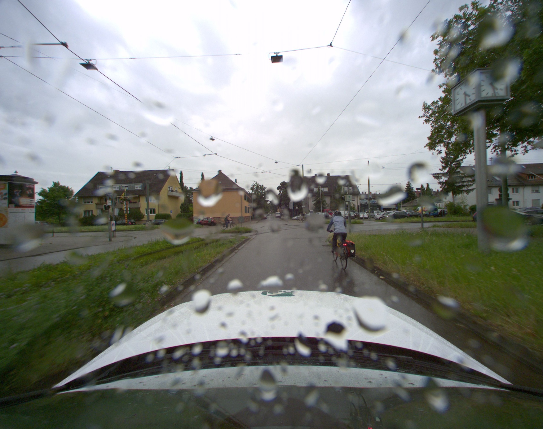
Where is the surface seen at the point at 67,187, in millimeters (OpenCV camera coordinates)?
(-43108, -5350, 42210)

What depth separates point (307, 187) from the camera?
64096mm

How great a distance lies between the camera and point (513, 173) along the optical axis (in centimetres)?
4647

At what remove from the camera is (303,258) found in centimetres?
704

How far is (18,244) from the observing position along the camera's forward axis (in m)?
11.7

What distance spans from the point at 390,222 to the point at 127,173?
5769 centimetres

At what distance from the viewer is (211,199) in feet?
136

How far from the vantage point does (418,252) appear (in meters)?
5.56

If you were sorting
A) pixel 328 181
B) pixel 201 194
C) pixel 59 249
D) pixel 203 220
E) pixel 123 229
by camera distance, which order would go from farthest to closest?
pixel 328 181 → pixel 201 194 → pixel 203 220 → pixel 123 229 → pixel 59 249

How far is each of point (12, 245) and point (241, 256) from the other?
1437cm

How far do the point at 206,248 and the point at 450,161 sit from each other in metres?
54.6

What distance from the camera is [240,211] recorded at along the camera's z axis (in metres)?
41.6

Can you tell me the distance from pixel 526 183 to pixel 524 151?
4597 cm

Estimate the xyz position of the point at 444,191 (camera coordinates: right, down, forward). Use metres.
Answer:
(37.21, -4.78, 44.58)

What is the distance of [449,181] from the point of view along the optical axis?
142 feet

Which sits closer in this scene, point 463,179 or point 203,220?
point 203,220

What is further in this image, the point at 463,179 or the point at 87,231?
the point at 463,179

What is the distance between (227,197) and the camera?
1632 inches

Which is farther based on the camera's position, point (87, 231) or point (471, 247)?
point (87, 231)

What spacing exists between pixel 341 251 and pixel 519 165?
238 ft

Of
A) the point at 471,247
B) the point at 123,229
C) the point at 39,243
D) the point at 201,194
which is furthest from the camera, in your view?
the point at 201,194

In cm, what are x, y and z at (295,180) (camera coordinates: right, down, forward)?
(669, -1099, 6838)

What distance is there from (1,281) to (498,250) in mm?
12038
